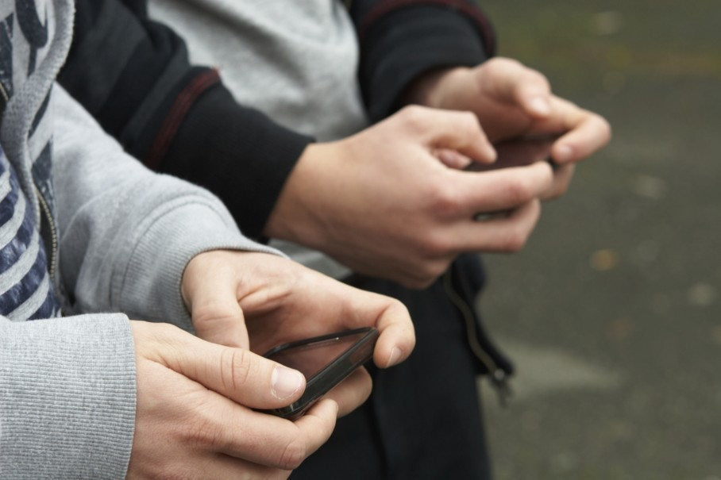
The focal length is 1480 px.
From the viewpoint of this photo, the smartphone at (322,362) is 103.2cm away.
